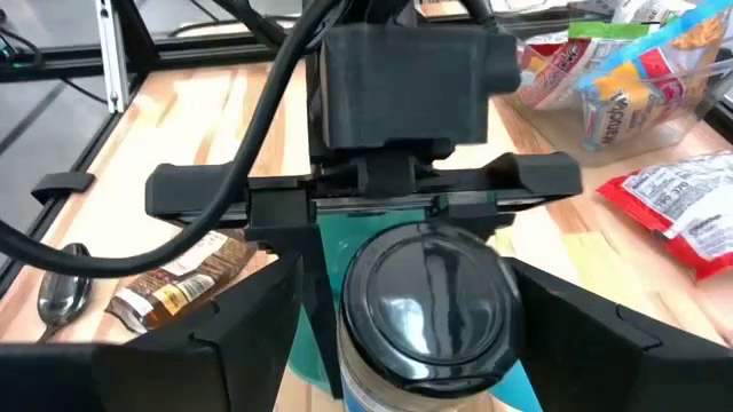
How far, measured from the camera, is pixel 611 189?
34.6 centimetres

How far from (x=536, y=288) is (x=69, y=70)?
747 mm

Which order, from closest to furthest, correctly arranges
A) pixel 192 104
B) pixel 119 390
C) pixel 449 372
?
1. pixel 119 390
2. pixel 449 372
3. pixel 192 104

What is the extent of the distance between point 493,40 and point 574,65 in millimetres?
322

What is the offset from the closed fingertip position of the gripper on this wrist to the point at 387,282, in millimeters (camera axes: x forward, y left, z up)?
(-22, 5, 1)

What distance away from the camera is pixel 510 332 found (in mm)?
83

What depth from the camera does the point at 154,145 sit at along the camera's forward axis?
0.458 metres

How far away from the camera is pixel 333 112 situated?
10.1 cm

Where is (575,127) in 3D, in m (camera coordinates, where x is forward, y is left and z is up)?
(0.390, -0.221, 0.085)

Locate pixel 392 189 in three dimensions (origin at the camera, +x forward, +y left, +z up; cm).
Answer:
(13.4, -0.9, 0.7)

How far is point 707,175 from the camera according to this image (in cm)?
31.2

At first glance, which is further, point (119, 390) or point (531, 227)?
point (531, 227)

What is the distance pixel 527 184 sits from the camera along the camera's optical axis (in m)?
0.156

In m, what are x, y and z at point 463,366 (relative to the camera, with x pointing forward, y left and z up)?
(0.078, -0.021, -0.034)

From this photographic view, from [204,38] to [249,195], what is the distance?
1.920 ft

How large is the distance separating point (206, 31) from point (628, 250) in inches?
27.56

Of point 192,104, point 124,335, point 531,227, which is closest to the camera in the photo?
point 124,335

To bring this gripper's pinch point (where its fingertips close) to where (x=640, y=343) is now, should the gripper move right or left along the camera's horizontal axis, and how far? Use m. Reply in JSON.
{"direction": "right", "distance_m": 0.033}

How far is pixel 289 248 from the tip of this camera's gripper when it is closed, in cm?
5.4

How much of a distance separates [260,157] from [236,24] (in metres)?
0.368

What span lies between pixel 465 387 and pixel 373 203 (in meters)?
0.095

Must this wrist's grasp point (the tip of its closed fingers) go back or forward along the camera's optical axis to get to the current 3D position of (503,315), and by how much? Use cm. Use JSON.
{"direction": "back", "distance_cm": 2.5}

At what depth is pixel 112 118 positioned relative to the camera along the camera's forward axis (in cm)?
50.5

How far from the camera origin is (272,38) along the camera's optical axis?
0.560 meters

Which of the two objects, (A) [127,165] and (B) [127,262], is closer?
(B) [127,262]

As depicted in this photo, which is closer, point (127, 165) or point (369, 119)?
point (369, 119)

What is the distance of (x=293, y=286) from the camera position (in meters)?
0.097
